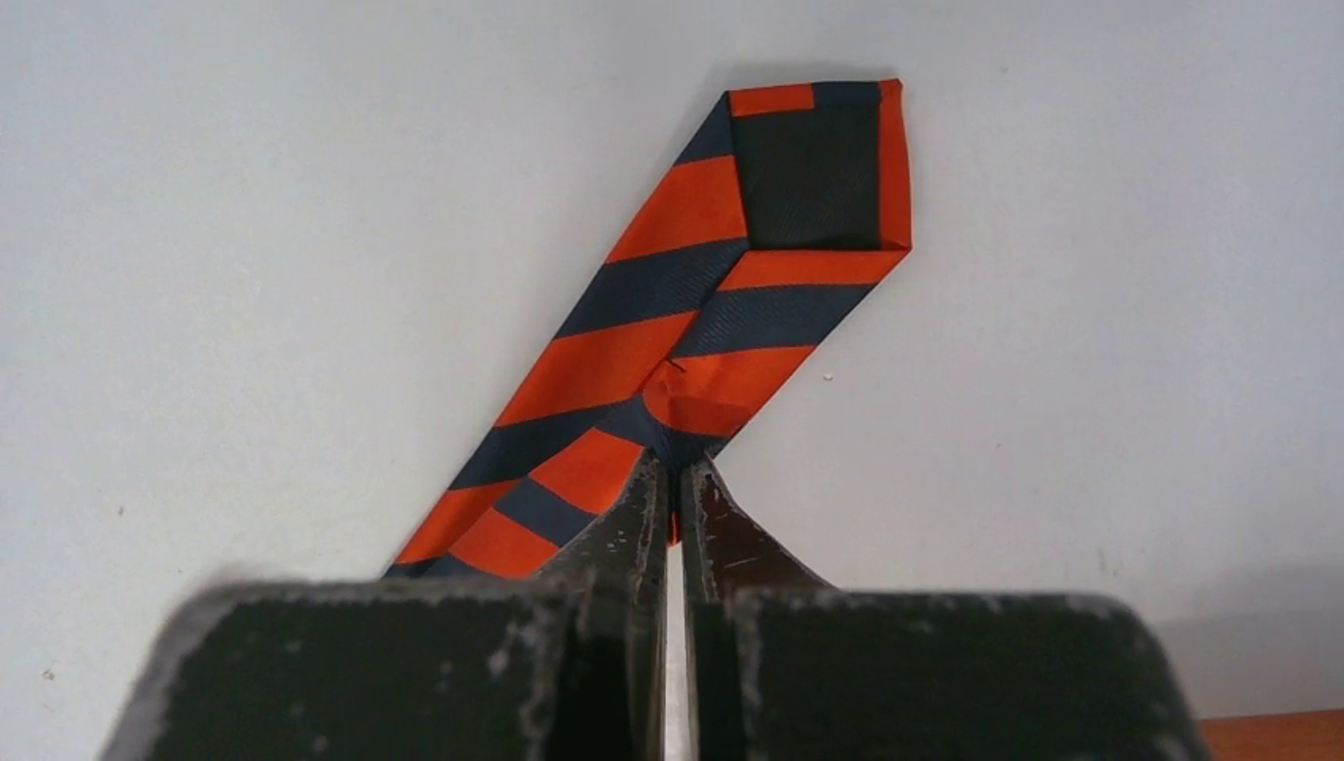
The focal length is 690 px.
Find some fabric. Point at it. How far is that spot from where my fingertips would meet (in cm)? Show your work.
Where the fingertips would meet: pixel (674, 463), depth: about 14.9 cm
Fabric: pixel (763, 241), depth: about 19.9 cm
Ahead = object depth - fingertip depth = 19.9 - 14.9 = 5.0 cm
Right of the fingertips: about 2.6 cm
Down from the fingertips: about -5.8 cm
Total distance = sqrt(ahead^2 + right^2 + down^2) = sqrt(5.0^2 + 2.6^2 + (-5.8)^2) = 8.1 cm
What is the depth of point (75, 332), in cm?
22.2
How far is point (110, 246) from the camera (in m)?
0.215
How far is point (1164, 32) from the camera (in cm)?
18.8
